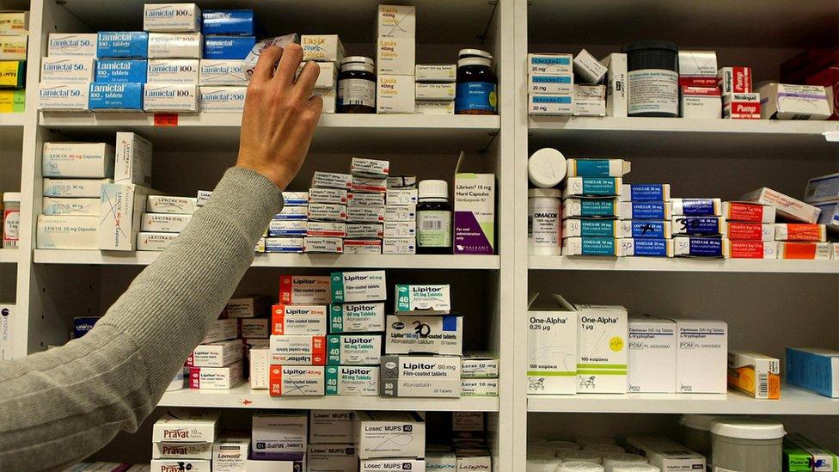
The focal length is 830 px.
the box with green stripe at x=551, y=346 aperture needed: 6.9 centimeters
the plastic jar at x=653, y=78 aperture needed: 7.4 centimeters
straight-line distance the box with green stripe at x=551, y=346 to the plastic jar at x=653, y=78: 40.6 centimeters
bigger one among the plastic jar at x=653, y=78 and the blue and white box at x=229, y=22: The plastic jar
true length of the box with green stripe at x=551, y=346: 13.9 centimeters
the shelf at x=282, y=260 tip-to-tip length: 64.9 centimeters
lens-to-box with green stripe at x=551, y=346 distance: 117.3 centimeters
